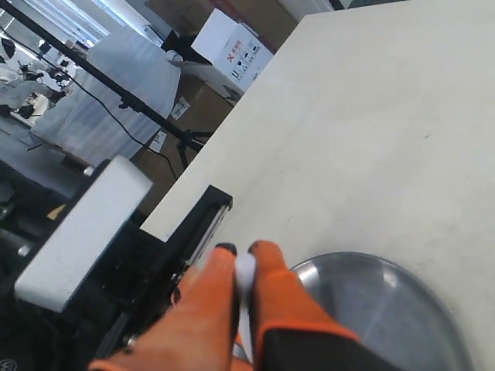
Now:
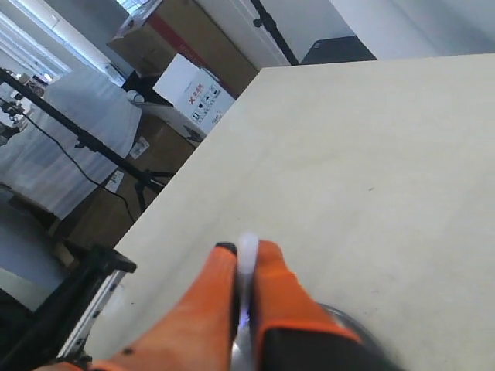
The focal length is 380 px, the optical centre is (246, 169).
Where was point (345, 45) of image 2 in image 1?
out of view
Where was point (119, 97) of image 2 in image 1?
[159, 58]
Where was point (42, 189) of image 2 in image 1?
[90, 150]
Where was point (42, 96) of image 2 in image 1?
[85, 59]
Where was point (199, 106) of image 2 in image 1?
[238, 63]
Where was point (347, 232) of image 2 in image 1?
[399, 183]
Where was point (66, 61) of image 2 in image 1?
[106, 25]
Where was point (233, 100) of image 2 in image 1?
[271, 55]
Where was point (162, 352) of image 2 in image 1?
on the gripper
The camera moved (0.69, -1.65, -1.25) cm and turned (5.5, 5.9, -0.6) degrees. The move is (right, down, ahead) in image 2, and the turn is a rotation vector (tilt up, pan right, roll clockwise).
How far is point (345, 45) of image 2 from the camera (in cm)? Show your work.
Match in image 1: out of view, so can't triangulate
Estimated depth ≈ 113.0 cm
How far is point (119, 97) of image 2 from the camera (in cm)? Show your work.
Match in image 1: (159, 58)
Lens distortion: small
With the camera's turn undone = (159, 58) rotated by (-5.5, -5.9, 0.6) degrees = (120, 93)
Parallax in y = 93 - 97 = -4 px, too small to triangulate
Estimated depth ≈ 153.3 cm
